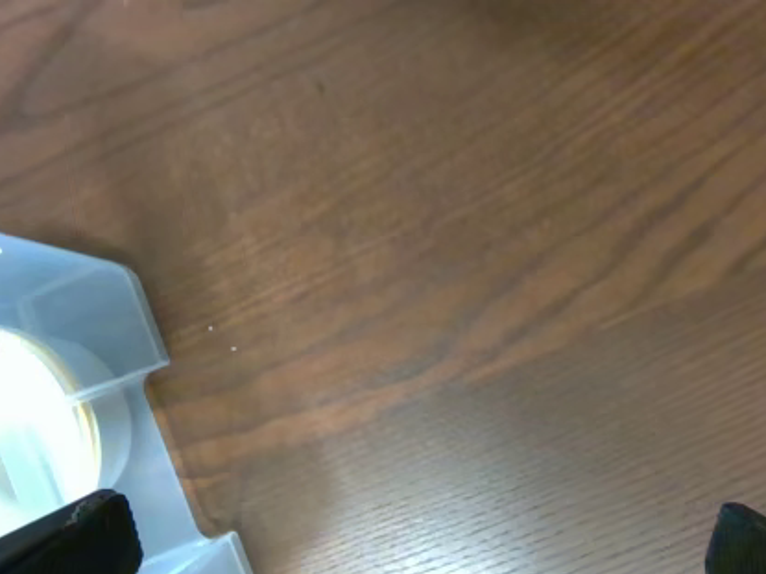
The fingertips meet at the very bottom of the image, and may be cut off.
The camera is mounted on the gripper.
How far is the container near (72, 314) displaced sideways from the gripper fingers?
182 mm left.
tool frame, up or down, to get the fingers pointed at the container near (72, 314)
Down.
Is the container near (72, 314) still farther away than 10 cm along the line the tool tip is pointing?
yes
